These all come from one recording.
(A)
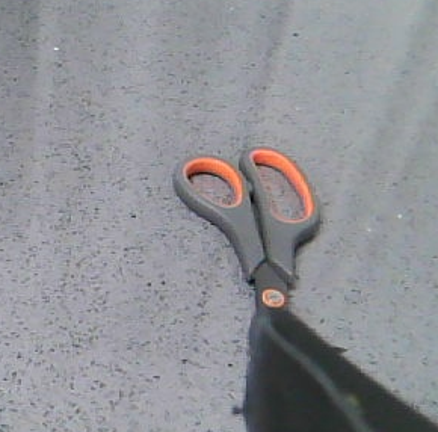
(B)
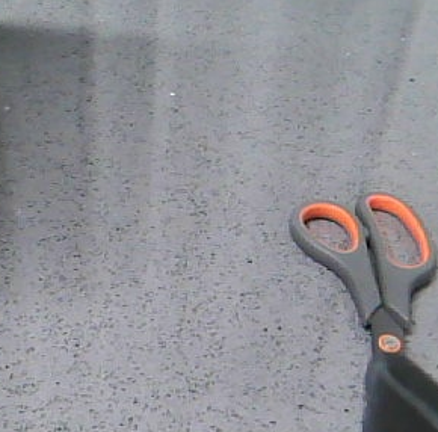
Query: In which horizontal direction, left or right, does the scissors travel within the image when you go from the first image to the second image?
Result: right
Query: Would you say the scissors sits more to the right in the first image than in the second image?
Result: no
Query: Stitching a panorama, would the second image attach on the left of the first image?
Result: yes
